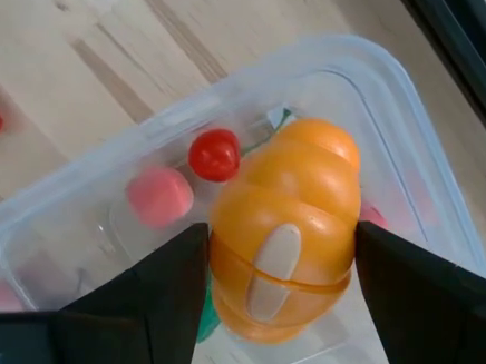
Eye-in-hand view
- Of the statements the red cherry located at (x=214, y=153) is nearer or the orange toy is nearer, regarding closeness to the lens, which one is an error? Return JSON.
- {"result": "the red cherry is nearer"}
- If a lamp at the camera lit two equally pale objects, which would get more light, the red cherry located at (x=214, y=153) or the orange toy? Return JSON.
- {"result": "the orange toy"}
